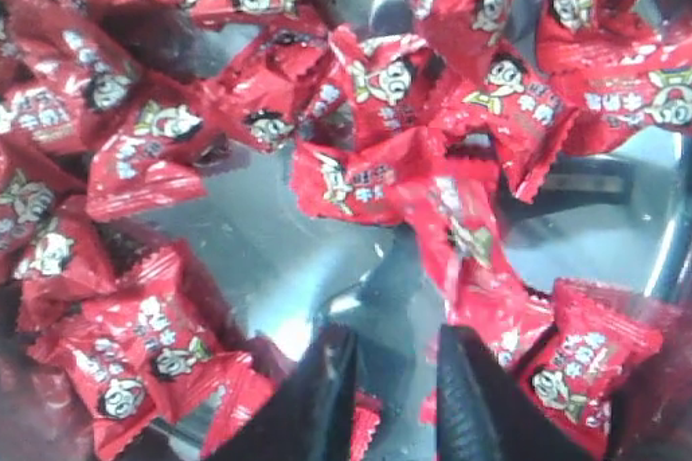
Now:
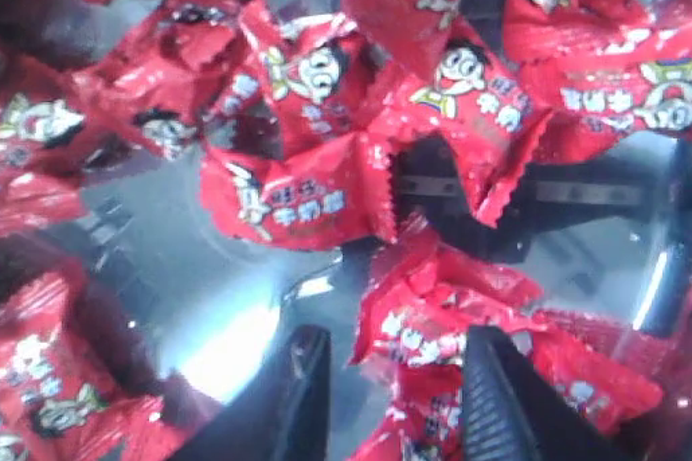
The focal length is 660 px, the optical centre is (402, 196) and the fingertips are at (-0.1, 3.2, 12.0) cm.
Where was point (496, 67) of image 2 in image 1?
[532, 75]
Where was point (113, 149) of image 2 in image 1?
[216, 149]
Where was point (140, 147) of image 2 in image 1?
[242, 144]
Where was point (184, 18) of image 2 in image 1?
[280, 40]
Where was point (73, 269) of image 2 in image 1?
[182, 245]
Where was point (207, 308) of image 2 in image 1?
[291, 279]
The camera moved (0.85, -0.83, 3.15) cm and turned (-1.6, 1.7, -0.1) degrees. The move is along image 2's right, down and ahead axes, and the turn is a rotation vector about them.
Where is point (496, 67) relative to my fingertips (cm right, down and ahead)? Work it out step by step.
Match in image 1: (532, 75)
Lens distortion: small
Corrected for the turn = (532, 75) rotated by (1.6, -1.7, 0.1) degrees = (513, 57)
Disparity in x = 513 - 496 = 17 px
Pixels from centre = 513 - 402 = 111 px
Depth = (focal length * move right - pixels from centre * move ahead) / disparity = (660 * 0.85 - 111 * 3.15) / 17 = (561 - 349.65) / 17 = 211.35 / 17 = 12.4 cm
Right of the camera = (x - centre x) * depth / focal length = (496 - 402) * 12.4 / 660 = 1.8 cm
Down from the camera = (y - centre y) * depth / focal length = (67 - 196) * 12.4 / 660 = -2.4 cm
Offset = (right, down, depth) - fingertips = (1.8, -2.4, 12.4) - (-0.1, 3.2, 12.0) = (1.9, -5.6, 0.4) cm
Would the fingertips close on that exact spot? no
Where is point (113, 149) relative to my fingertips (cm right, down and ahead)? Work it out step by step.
Match in image 1: (216, 149)
Lens distortion: small
Corrected for the turn = (216, 149) rotated by (1.6, -1.7, 0.1) degrees = (194, 130)
Disparity in x = 194 - 113 = 81 px
Pixels from centre = 194 - 402 = -208 px
Depth = (focal length * move right - pixels from centre * move ahead) / disparity = (660 * 0.85 - (-208) * 3.15) / 81 = (561 - (-655.2)) / 81 = 1216.2 / 81 = 15.0 cm
Right of the camera = (x - centre x) * depth / focal length = (113 - 402) * 15.0 / 660 = -6.6 cm
Down from the camera = (y - centre y) * depth / focal length = (149 - 196) * 15.0 / 660 = -1.1 cm
Offset = (right, down, depth) - fingertips = (-6.6, -1.1, 15.0) - (-0.1, 3.2, 12.0) = (-6.5, -4.3, 3.0) cm
Would the fingertips close on that exact spot? no
